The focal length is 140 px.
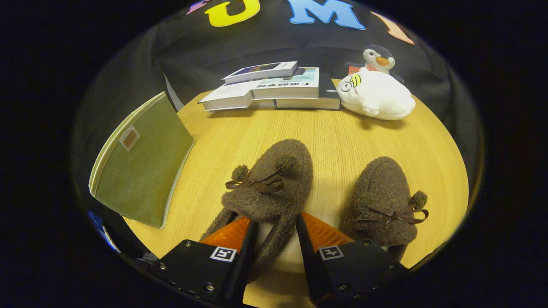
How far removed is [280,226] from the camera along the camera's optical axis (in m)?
0.117

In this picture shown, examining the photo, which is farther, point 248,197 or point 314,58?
point 314,58

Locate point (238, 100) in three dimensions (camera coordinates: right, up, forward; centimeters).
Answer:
(-9.3, 16.2, 29.8)

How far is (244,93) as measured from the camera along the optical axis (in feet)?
0.963

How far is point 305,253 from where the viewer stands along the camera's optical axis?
7.0cm

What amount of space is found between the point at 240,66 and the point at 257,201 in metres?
0.735

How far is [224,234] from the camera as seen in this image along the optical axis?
90 mm

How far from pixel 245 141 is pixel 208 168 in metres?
0.097

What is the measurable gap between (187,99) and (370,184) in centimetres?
110.7

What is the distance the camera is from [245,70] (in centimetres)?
40.1

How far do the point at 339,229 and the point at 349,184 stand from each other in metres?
0.077

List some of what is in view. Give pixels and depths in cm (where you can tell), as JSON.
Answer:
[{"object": "wooden table", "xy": [334, 128], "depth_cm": 26.0}, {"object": "penguin toy", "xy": [378, 57]}, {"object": "storage box", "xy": [144, 171]}, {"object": "white plush toy", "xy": [377, 96], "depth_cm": 20.1}]

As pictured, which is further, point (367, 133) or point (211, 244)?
point (367, 133)

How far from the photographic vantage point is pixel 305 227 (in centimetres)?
10.5

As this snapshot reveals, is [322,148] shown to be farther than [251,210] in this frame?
Yes

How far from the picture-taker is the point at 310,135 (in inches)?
10.13

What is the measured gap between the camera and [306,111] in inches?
12.15

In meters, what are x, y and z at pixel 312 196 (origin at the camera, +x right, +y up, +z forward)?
(0.049, -0.061, 0.187)
